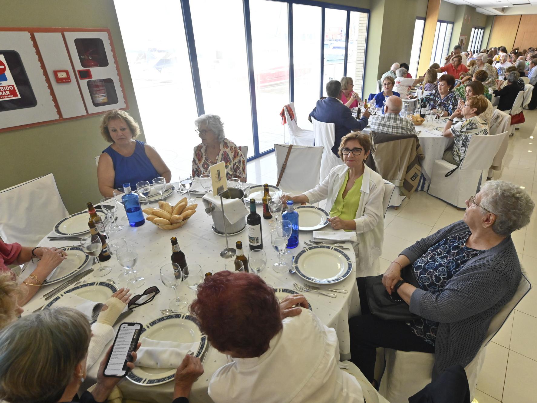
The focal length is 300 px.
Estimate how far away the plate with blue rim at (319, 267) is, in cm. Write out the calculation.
Edges: (292, 265), (352, 265)
True size ≈ 31.8 cm
Size in the image = 352 - 292 = 60 px
Distance from the camera = focal length × true size / size in the image = 300 × 31.8 / 60 = 159.0 cm
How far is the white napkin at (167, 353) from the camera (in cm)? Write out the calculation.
Edges: (137, 350), (195, 355)
True size ≈ 21.4 cm
Size in the image = √((195 - 137)² + (355 - 350)²) = 58 px
Distance from the camera = focal length × true size / size in the image = 300 × 21.4 / 58 = 110.7 cm
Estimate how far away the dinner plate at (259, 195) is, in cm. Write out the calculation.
Edges: (245, 193), (283, 193)
True size ≈ 29.3 cm
Size in the image = 283 - 245 = 38 px
Distance from the camera = focal length × true size / size in the image = 300 × 29.3 / 38 = 231.3 cm
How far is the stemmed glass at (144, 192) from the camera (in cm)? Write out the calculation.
Edges: (143, 181), (147, 204)
True size ≈ 17.2 cm
Size in the image = √((147 - 143)² + (204 - 181)²) = 23 px
Distance from the camera = focal length × true size / size in the image = 300 × 17.2 / 23 = 224.3 cm
